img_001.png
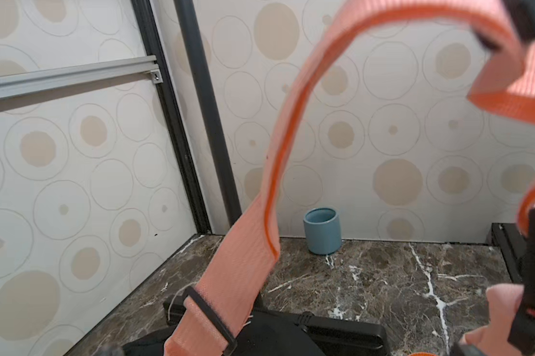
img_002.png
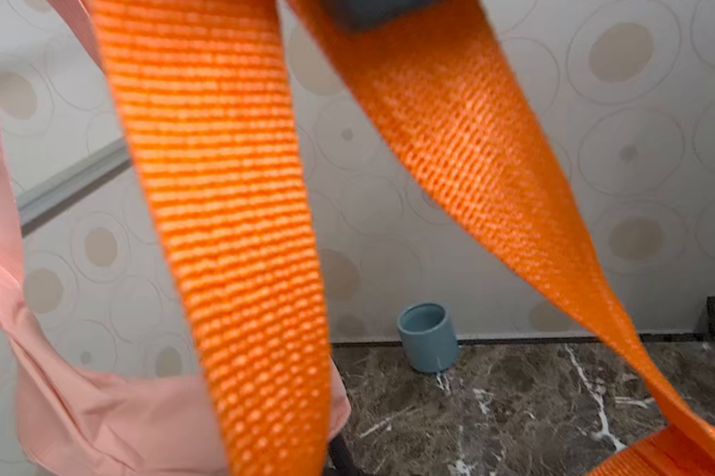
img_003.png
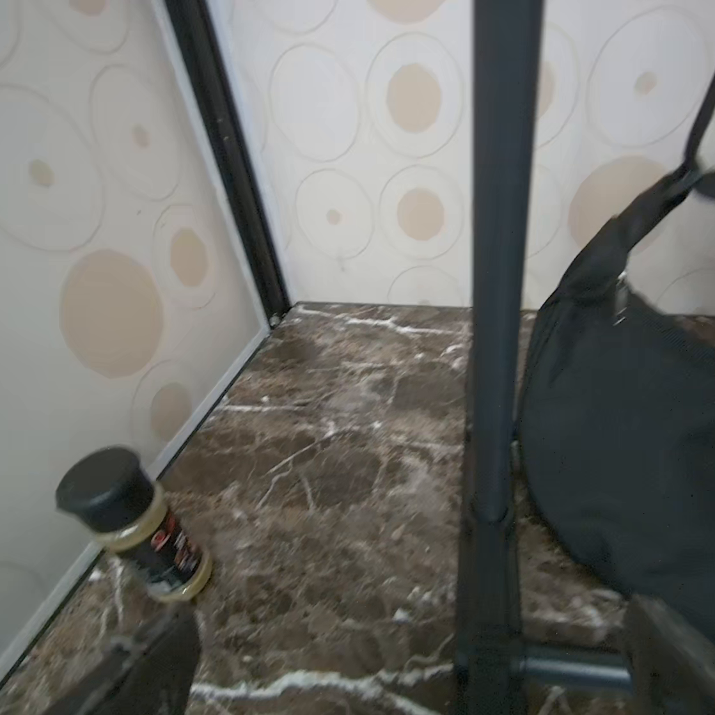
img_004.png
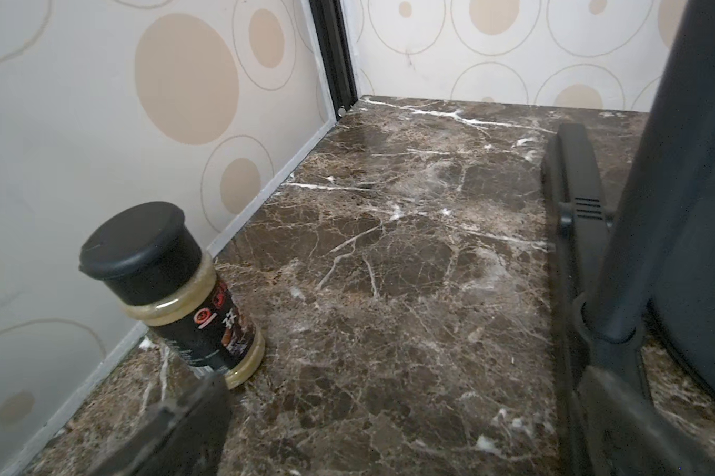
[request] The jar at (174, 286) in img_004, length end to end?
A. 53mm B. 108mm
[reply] B.
